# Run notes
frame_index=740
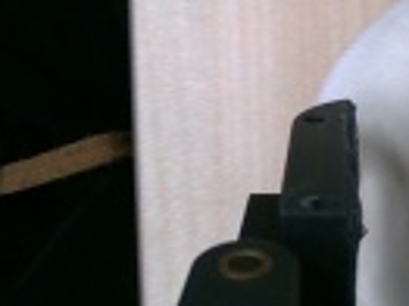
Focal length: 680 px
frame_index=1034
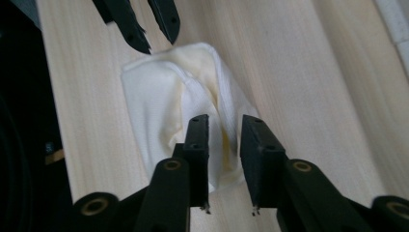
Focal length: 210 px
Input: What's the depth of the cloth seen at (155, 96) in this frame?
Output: About 10.2 cm
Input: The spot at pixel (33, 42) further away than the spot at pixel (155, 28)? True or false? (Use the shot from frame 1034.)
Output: True
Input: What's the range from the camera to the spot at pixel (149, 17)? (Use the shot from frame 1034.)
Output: About 16.3 cm
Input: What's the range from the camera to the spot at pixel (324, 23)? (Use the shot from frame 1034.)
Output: About 14.8 cm
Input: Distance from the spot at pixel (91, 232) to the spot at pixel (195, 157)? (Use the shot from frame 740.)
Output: About 12.4 cm
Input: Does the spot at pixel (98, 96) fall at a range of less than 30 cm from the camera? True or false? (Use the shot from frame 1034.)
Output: True
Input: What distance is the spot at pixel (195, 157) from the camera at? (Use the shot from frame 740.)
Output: About 16.2 cm
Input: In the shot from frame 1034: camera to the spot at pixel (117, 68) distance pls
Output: About 16.1 cm
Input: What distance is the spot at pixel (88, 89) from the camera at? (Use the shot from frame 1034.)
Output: About 16.2 cm
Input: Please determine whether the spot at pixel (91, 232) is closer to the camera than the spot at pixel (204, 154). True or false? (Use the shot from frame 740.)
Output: False
